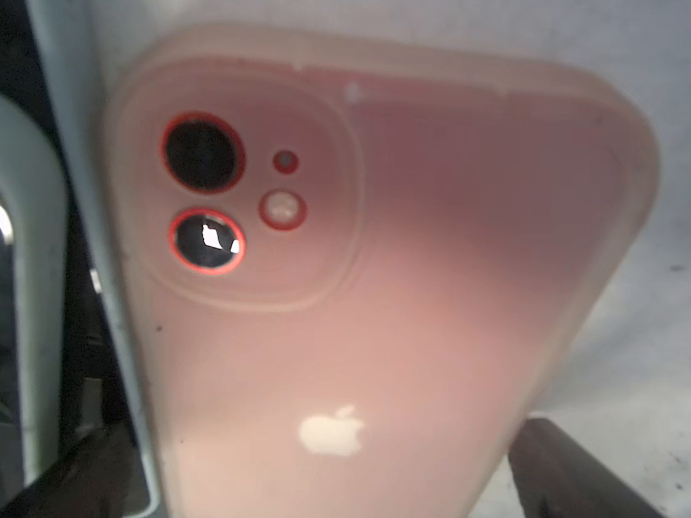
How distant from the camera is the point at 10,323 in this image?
6.7 cm

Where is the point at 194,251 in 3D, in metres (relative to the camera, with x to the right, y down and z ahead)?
(-0.025, -0.001, 0.065)

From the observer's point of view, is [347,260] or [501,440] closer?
[347,260]

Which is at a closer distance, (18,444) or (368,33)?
(368,33)

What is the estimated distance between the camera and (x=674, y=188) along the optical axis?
0.231 ft

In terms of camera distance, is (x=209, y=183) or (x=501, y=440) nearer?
(x=209, y=183)

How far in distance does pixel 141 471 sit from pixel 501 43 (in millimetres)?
111

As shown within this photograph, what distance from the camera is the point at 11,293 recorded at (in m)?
0.064

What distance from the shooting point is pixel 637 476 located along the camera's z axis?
0.120 m

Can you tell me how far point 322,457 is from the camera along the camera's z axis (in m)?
0.095

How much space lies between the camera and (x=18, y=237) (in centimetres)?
5.8

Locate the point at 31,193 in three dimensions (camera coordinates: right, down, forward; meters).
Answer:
(-0.046, -0.009, 0.057)

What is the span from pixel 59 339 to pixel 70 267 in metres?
0.013

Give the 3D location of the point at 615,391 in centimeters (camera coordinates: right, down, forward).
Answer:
(6.0, 2.7, 10.1)

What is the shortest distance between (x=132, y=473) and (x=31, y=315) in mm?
56

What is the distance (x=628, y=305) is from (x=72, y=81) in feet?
0.336

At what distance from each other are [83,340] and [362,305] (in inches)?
2.11

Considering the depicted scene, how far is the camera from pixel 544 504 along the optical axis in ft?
0.329

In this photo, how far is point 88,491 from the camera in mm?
80

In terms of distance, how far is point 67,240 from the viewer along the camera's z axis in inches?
2.57

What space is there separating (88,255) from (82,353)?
0.022m
